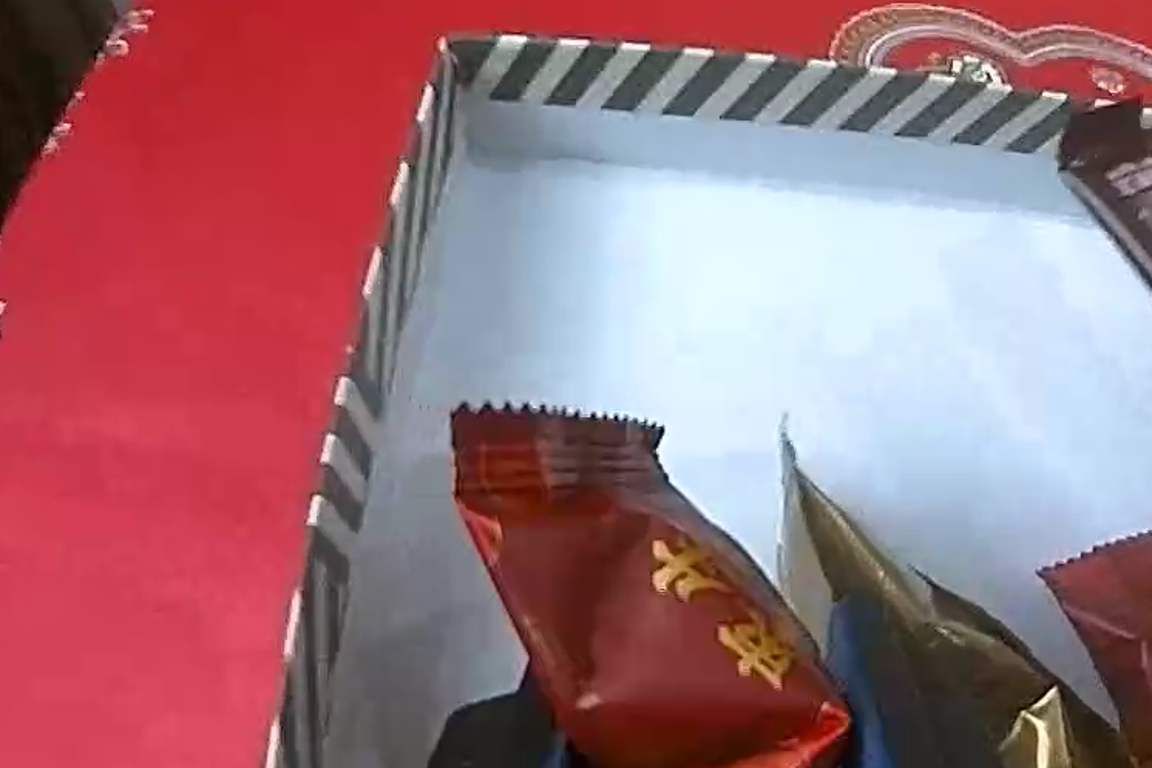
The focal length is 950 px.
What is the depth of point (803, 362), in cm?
19.2
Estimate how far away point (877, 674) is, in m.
0.099
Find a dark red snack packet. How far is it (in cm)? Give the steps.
Pixel: (686, 686)
Endpoints: (554, 716), (813, 649)
Apparent span = √((813 - 554)² + (716 - 649)²) = 268 px
True span ≈ 2.8 cm
Distance from the camera = focal length × true span / apparent span = 950 × 2.8 / 268 = 9.9 cm
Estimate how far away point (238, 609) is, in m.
0.161
